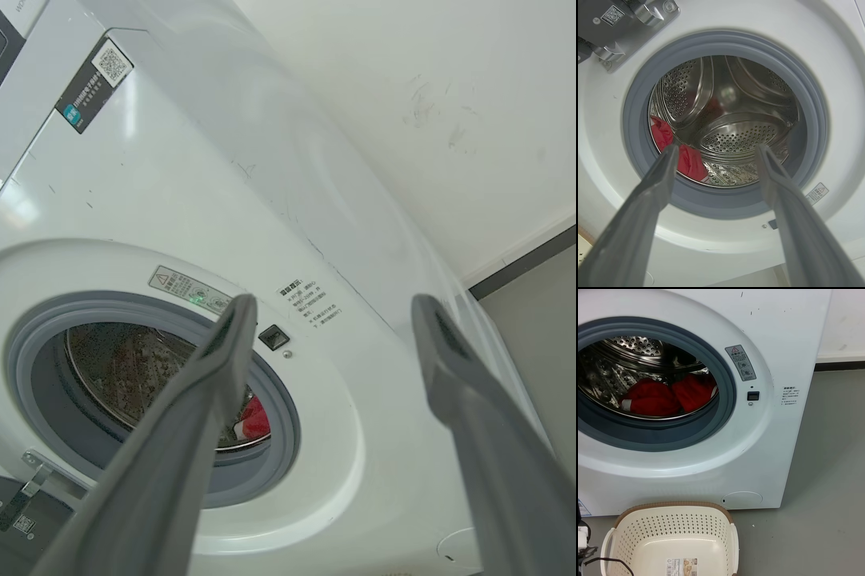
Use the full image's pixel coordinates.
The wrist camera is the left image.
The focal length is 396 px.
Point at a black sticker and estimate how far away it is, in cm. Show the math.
Position in the image: (94, 80)
Opposite edges: (76, 72), (109, 97)
Size in pixels = sqrt((109 - 76)^2 + (97 - 72)^2) = 41 px
Actual size ≈ 2.7 cm
Distance from the camera = focal length * actual size / size in pixels = 396 * 2.7 / 41 = 26.1 cm
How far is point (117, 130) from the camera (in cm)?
27.8
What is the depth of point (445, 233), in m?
0.966
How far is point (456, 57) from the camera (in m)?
0.785
